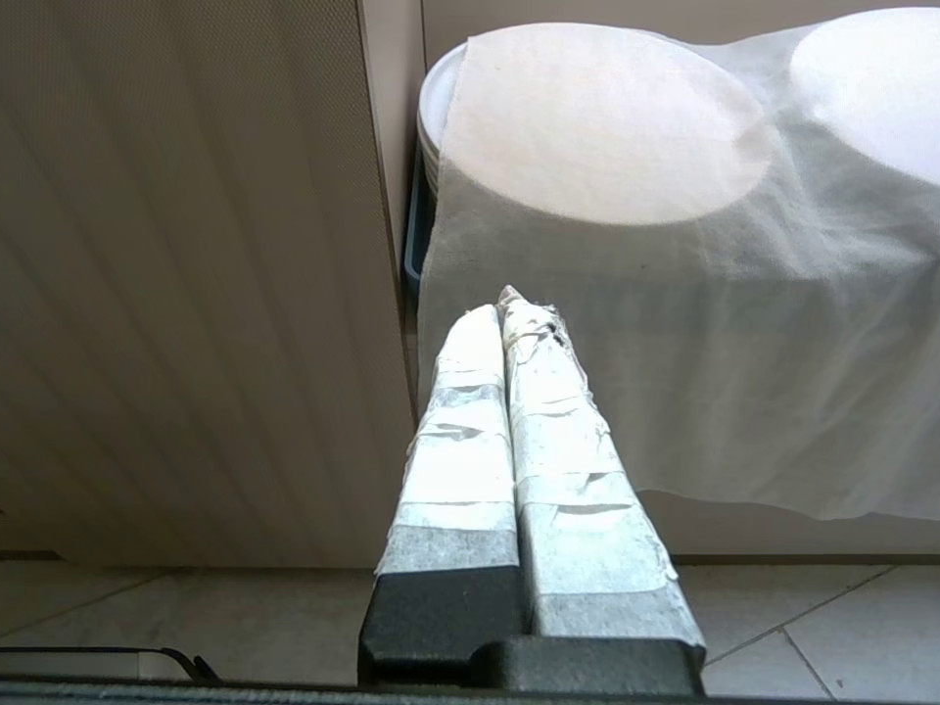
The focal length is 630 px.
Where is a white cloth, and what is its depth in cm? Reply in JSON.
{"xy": [815, 302], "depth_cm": 37.4}
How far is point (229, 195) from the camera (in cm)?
31.1
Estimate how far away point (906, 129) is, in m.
0.400
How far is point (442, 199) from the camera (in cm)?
37.8
